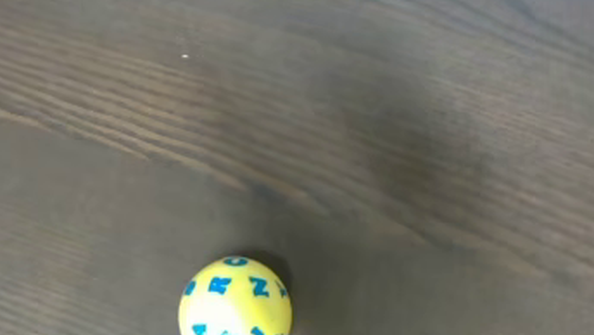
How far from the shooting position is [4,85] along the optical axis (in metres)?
0.436

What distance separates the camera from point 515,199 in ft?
1.326

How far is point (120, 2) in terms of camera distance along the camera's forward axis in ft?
1.559

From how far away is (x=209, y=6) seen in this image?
47.6 cm

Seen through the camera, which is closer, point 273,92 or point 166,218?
point 166,218

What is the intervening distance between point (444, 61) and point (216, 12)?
0.191 m

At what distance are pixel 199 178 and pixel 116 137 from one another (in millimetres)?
71

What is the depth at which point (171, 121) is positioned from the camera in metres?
0.426

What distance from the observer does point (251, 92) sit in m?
0.439

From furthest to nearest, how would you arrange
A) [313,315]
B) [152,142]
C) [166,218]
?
[152,142]
[166,218]
[313,315]

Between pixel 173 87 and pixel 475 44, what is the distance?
0.248 meters

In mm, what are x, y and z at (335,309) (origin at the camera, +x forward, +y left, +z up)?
(366, -26, -94)

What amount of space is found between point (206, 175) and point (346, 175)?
0.101 m

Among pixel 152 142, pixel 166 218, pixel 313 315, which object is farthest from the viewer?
pixel 152 142

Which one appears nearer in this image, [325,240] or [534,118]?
[325,240]

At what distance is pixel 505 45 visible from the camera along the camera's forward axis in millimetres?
466

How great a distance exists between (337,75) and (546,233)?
19.8cm

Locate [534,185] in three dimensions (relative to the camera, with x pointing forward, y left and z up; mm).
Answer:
(410, -177, -13)

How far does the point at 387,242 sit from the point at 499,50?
0.648ft

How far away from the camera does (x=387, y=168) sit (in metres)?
0.413

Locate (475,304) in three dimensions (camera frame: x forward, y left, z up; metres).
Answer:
(0.369, -0.121, -0.093)

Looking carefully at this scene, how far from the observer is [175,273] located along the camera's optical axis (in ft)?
1.227

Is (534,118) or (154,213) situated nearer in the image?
(154,213)
